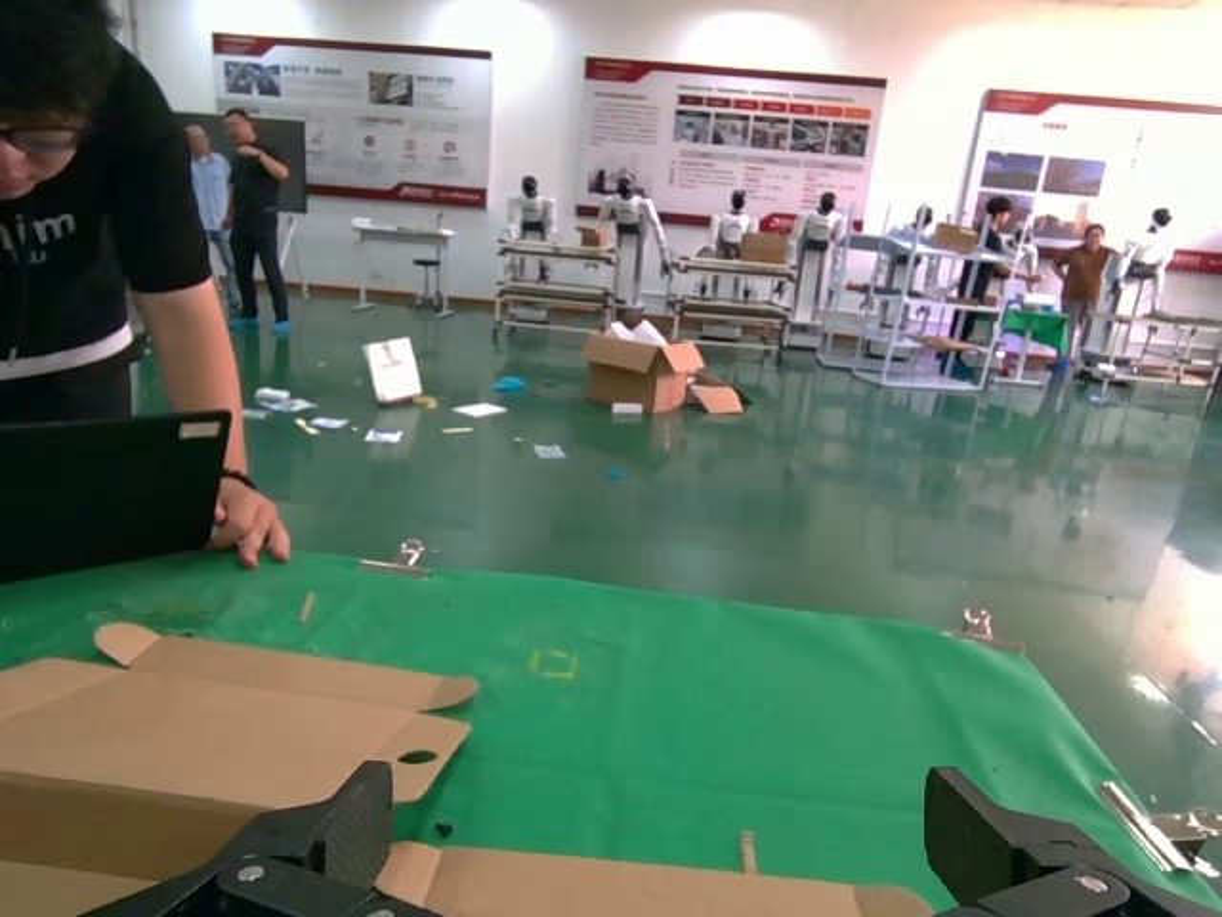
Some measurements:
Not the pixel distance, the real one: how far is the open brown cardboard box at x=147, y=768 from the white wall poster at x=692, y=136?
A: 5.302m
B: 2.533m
A
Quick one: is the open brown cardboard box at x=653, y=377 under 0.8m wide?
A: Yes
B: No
A
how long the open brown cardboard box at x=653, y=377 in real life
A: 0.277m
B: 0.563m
B
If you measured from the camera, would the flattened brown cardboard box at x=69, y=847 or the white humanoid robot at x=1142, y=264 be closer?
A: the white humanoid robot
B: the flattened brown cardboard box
B
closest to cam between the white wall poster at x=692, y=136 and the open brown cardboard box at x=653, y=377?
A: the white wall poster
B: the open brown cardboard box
B
